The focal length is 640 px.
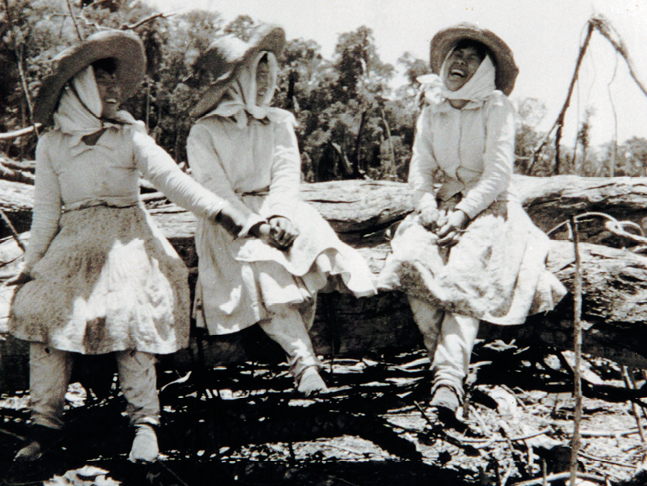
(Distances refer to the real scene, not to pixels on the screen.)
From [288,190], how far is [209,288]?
750 millimetres

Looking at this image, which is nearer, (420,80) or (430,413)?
(420,80)

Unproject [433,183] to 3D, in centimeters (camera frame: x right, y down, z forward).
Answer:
(70, -38, 411)

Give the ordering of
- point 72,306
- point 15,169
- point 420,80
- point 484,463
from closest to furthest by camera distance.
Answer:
1. point 72,306
2. point 420,80
3. point 484,463
4. point 15,169

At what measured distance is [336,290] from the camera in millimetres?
3627

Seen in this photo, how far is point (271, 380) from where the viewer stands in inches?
154

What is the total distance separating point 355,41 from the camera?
31.8 feet

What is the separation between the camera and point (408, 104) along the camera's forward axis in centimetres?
1069

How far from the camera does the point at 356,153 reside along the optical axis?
28.4 ft

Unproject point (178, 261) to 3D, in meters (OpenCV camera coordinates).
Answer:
(-0.82, 0.10, 3.53)

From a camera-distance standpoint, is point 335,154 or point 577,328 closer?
point 577,328

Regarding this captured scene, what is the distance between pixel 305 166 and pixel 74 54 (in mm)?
6754

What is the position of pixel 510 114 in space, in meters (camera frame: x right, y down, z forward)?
(1.12, -0.78, 3.90)

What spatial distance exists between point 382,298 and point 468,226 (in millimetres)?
655

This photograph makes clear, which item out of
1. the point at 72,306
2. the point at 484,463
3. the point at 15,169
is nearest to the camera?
the point at 72,306

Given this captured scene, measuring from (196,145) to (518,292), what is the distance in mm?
1992

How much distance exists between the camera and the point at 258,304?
3.33 metres

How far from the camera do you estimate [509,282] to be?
139 inches

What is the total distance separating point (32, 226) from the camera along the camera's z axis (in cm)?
350

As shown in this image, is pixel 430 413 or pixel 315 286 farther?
pixel 430 413

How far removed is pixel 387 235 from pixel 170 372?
1828 millimetres

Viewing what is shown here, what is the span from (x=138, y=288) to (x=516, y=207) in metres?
2.27

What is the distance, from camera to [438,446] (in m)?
5.60
